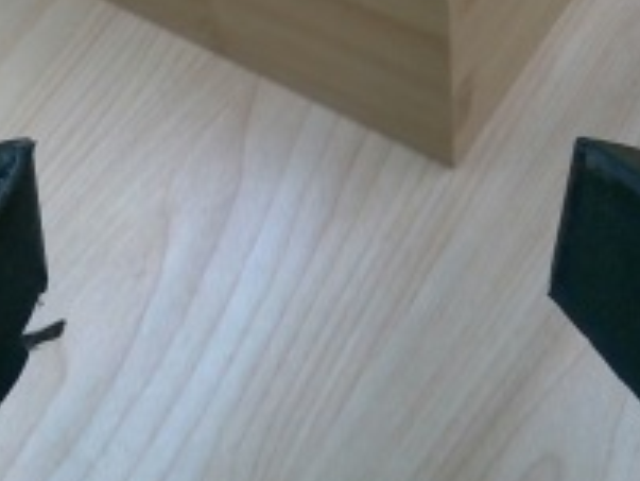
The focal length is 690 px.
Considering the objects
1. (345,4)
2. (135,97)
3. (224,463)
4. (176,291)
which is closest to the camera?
(345,4)

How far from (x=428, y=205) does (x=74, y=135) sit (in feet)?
0.41

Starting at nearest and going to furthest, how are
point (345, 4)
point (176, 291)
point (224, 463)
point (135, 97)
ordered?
point (345, 4) < point (224, 463) < point (176, 291) < point (135, 97)

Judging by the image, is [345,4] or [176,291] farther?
[176,291]

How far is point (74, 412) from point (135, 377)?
0.066 feet

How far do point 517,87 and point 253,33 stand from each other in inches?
3.19

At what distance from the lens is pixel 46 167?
23.1 cm

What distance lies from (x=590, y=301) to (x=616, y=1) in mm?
152

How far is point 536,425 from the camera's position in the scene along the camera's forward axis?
17.4 centimetres

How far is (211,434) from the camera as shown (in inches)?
7.35

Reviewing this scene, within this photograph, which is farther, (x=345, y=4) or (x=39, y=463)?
(x=39, y=463)

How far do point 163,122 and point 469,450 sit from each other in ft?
0.45

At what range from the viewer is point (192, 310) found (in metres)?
0.20

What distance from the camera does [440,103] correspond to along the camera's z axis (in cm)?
17.6

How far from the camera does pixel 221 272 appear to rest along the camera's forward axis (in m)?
0.20

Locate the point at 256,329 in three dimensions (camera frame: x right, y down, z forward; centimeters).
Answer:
(-1.8, 2.5, 19.6)

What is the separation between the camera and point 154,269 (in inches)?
8.22

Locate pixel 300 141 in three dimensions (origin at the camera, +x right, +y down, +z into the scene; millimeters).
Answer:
(-6, -31, 217)

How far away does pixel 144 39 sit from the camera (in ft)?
0.81

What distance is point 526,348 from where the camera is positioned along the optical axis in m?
0.18

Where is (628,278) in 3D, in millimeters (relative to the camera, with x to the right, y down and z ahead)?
(39, 5, 92)

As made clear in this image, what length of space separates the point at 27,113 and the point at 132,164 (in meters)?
0.05
